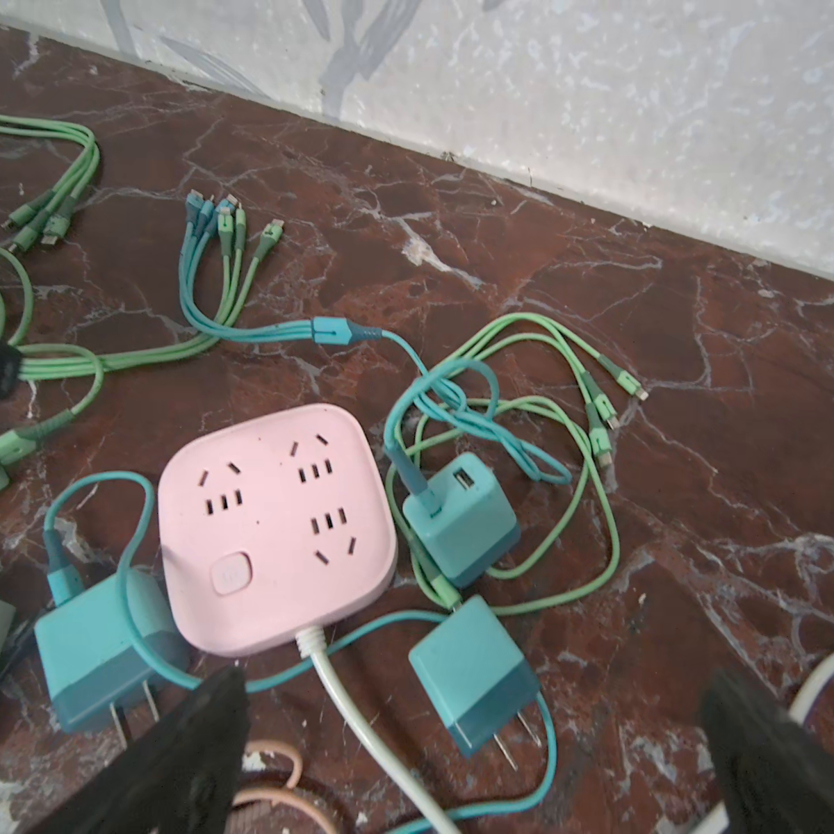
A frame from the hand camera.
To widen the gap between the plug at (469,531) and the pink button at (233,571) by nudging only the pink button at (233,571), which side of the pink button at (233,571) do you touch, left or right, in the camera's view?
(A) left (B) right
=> B
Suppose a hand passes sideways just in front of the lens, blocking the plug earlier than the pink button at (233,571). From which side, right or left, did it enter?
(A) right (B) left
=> A
